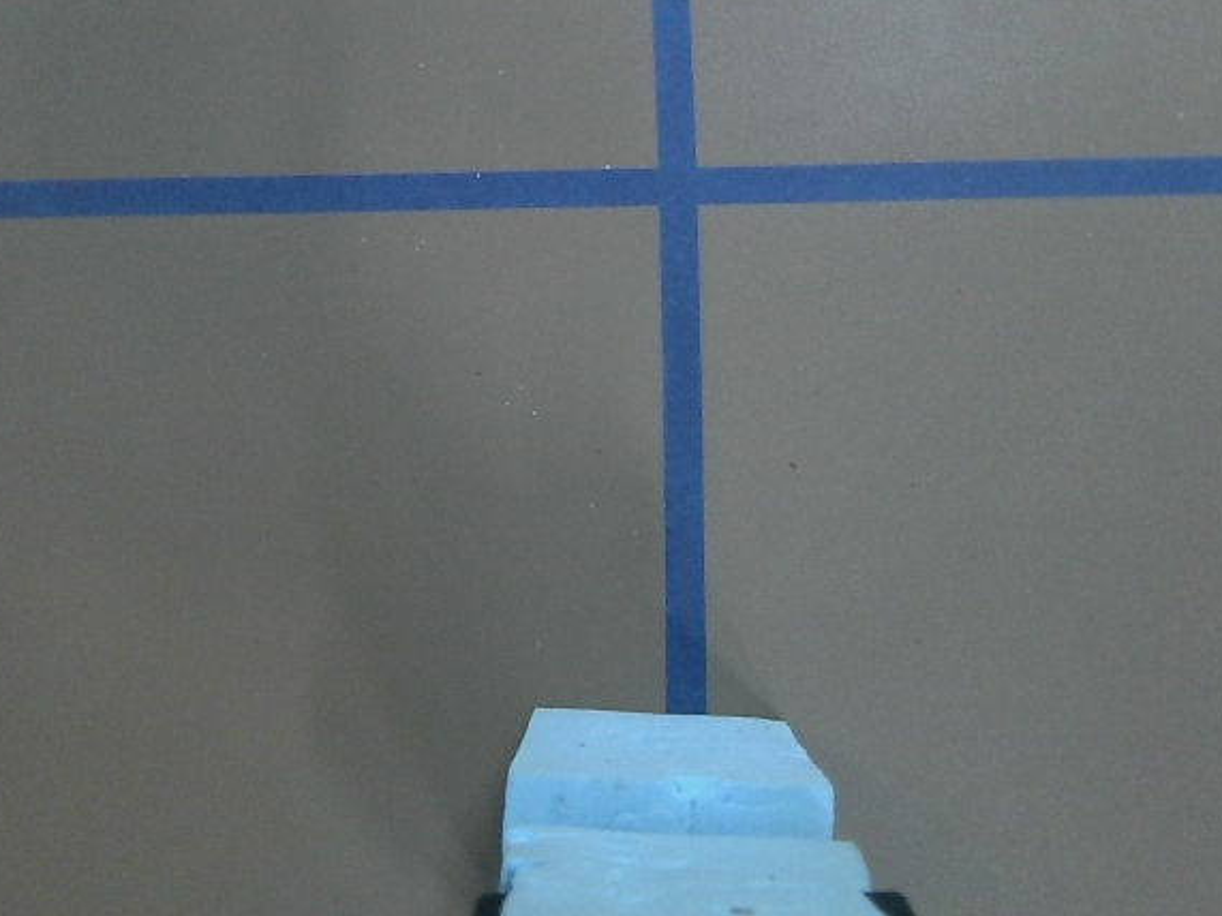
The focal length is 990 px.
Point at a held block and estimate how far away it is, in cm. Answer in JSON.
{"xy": [683, 880], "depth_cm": 16.1}
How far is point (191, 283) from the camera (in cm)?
25.9
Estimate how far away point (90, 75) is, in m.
0.27
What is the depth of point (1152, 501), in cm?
25.1
